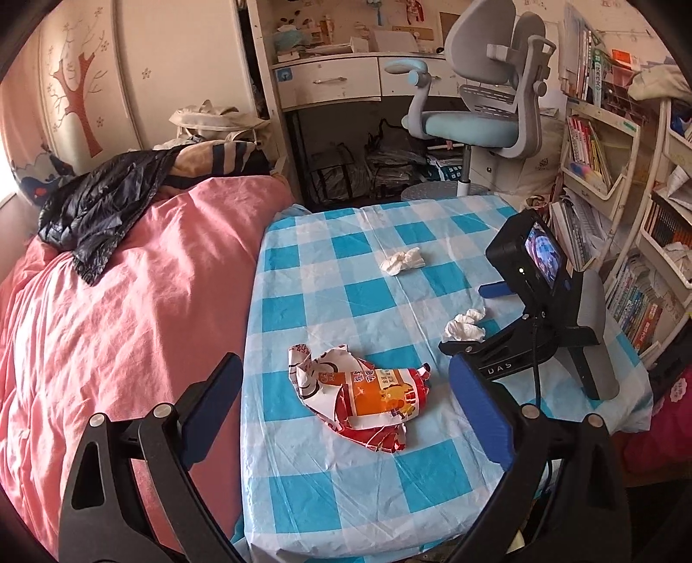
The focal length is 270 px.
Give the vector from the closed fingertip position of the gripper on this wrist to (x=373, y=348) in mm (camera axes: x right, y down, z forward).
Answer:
(31, 37, 149)

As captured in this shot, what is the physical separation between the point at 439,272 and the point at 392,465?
0.838 ft

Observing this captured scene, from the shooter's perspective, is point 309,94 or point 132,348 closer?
point 132,348

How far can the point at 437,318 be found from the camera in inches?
11.75

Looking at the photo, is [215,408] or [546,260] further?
[546,260]

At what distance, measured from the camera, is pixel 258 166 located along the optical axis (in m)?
0.714

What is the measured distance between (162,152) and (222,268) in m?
0.493

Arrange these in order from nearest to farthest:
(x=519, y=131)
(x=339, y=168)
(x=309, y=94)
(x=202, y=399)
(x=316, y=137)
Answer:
(x=202, y=399)
(x=519, y=131)
(x=309, y=94)
(x=339, y=168)
(x=316, y=137)

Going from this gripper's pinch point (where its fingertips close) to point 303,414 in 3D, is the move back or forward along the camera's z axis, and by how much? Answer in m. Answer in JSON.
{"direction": "forward", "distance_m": 0.099}

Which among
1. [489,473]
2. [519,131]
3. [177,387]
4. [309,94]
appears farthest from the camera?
[309,94]

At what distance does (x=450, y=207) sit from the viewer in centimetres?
47.0

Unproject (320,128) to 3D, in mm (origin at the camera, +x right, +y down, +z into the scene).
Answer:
(-143, -919, 1415)

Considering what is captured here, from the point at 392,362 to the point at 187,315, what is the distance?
0.249 metres

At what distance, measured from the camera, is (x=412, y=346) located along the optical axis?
27.5cm

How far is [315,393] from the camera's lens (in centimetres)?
21.6

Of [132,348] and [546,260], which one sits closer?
[546,260]

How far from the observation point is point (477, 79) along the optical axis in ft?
1.586

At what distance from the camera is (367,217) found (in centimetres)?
46.9

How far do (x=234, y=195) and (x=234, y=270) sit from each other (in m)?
0.224

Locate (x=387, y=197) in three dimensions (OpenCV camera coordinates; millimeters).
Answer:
(237, -466, 1418)

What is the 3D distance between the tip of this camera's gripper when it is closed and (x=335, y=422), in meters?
0.118

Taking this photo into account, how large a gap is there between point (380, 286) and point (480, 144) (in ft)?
1.842

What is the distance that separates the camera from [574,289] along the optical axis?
163 millimetres

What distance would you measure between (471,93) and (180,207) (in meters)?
0.776

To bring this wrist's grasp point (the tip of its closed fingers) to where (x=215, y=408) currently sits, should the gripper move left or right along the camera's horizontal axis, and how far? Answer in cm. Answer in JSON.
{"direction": "left", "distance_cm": 4.7}

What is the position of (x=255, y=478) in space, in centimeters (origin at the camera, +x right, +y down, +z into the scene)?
(-7.9, 17.5, 18.0)

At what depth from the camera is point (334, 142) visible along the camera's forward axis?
4.842ft
